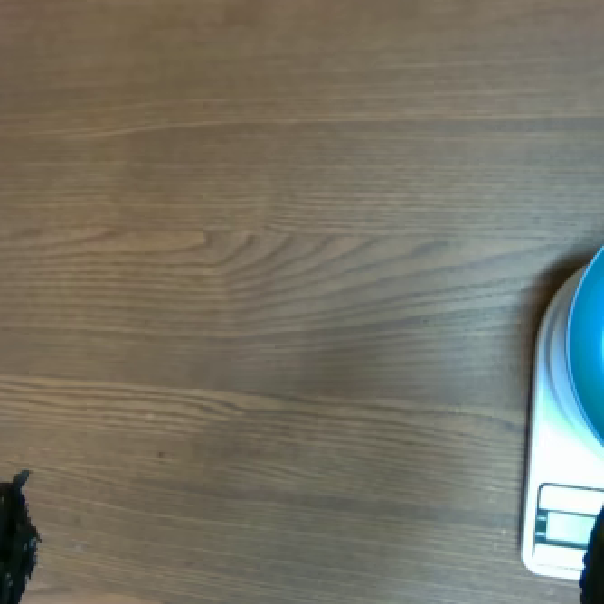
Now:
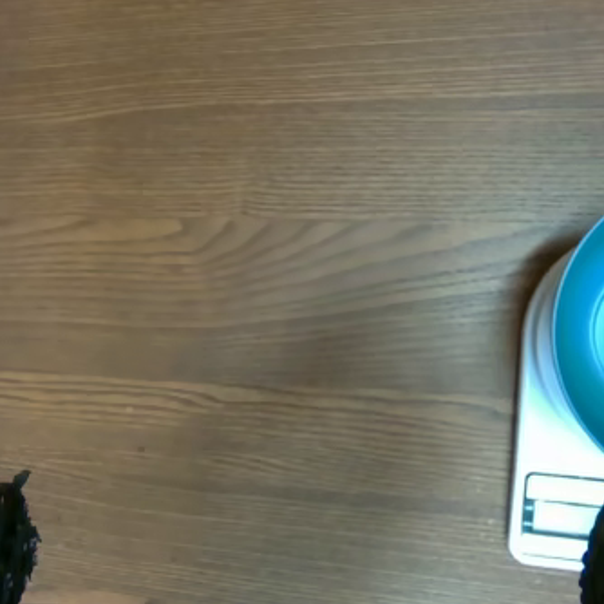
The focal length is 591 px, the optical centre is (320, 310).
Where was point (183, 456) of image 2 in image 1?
[202, 462]
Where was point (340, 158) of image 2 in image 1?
[361, 175]
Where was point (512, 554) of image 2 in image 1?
[525, 564]
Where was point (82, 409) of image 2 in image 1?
[104, 414]
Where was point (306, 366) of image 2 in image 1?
[324, 376]
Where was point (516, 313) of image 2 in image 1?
[529, 328]
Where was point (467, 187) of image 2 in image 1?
[483, 205]
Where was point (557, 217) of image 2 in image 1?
[570, 235]
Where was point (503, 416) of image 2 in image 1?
[516, 428]
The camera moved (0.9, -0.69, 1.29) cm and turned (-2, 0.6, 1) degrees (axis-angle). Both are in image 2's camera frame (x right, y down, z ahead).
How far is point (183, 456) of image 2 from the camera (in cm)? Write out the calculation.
Match in image 1: (202, 462)
Lens distortion: small
Without the rotation = (202, 462) rotated by (2, -0.6, -1) degrees = (199, 443)
Disparity in x = 199 − 183 = 16 px
Pixels from centre = 199 − 320 = -121 px
Depth = (focal length × move right − pixels from centre × move ahead) ÷ disparity = (591 × 0.9 − (-121) × 1.29) ÷ 16 = (531.9 − (-156.09)) ÷ 16 = 687.99 ÷ 16 = 43.0 cm
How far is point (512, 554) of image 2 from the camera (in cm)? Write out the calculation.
Match in image 1: (525, 564)
Lens distortion: small
Without the rotation = (525, 564) rotated by (2, -0.6, -1) degrees = (519, 536)
Disparity in y = 536 − 554 = -18 px
Pixels from centre = 536 − 310 = 226 px
Depth = (focal length × move down − pixels from centre × move ahead) ÷ disparity = (591 × (-0.69) − 226 × 1.29) ÷ (-18) = (-407.79 − 291.54) ÷ (-18) = -699.33 ÷ (-18) = 38.9 cm
